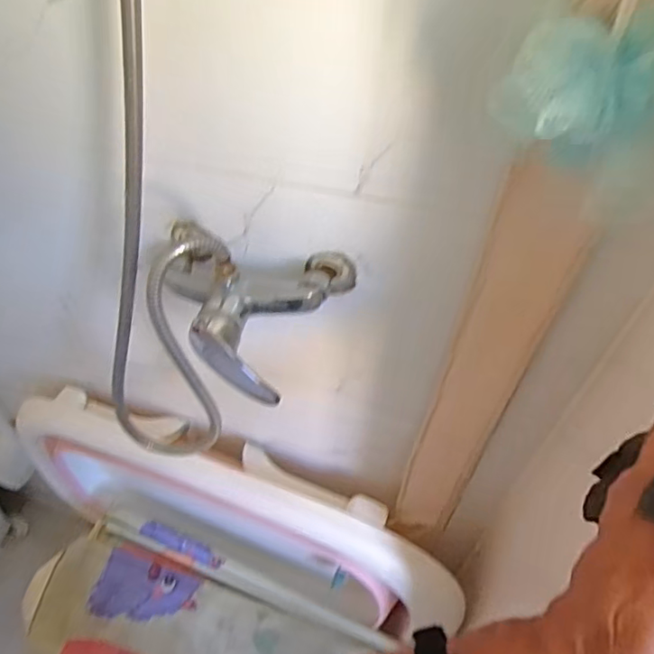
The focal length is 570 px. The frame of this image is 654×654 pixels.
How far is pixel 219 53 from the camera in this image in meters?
0.429

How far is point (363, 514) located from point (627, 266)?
48.8 cm

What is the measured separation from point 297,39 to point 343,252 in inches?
7.83

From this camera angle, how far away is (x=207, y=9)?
402 mm

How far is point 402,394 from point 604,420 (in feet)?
0.639

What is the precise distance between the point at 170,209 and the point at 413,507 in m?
0.539

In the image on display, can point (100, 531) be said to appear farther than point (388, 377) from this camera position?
Yes

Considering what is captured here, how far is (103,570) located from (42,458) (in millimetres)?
228

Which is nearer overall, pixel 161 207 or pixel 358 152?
pixel 358 152

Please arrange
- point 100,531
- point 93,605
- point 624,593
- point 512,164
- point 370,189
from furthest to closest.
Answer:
point 100,531
point 93,605
point 370,189
point 512,164
point 624,593

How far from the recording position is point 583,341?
1.810 feet

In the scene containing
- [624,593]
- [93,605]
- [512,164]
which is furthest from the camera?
[93,605]

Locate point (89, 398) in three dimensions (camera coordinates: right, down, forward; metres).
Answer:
(-0.398, 0.116, 0.900)

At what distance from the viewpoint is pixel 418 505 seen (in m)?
0.827

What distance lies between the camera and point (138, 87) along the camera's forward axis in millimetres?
385

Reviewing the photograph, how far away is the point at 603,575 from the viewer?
0.366 metres

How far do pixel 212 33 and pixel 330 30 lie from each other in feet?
0.310

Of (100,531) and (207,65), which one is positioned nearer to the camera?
(207,65)

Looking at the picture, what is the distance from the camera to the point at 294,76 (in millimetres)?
429

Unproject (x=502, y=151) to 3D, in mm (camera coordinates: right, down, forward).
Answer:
(119, -126, 418)

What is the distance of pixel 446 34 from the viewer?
0.376m

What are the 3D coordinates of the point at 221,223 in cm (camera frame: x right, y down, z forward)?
(-11.0, -10.6, 55.7)

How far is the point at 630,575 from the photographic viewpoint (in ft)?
1.142
